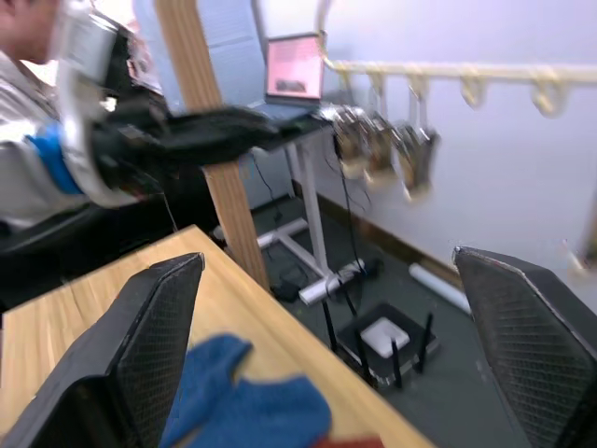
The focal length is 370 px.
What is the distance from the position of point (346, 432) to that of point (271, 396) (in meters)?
0.068

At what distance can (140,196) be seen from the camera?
245mm

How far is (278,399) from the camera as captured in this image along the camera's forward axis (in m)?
0.305

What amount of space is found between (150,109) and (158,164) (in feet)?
0.109

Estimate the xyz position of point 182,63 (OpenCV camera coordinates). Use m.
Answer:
(-0.141, -0.190, 0.434)

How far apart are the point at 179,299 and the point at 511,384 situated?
3.03 inches

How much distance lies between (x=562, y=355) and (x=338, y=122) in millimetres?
211

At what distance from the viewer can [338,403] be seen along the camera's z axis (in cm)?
30.5

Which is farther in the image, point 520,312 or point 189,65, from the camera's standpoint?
point 189,65

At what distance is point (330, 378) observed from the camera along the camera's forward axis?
0.327 meters

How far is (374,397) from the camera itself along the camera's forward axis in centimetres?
30.6

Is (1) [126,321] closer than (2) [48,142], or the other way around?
(1) [126,321]

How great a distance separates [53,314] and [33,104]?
24.22 inches

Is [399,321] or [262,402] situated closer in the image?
[262,402]

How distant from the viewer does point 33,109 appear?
33.09 inches

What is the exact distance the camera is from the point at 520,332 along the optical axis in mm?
75

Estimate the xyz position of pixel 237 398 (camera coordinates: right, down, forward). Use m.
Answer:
(-0.054, 0.154, 0.313)

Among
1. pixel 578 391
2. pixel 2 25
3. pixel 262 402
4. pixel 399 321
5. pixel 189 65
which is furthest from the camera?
pixel 399 321

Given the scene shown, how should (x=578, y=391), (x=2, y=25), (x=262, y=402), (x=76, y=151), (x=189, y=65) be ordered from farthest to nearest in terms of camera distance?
(x=2, y=25), (x=189, y=65), (x=262, y=402), (x=76, y=151), (x=578, y=391)

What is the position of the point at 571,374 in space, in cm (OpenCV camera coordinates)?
(4.7, 2.7, 6.2)

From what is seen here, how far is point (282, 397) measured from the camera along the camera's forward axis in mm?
306

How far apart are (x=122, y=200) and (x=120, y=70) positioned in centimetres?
8.3

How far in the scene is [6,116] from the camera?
759 mm
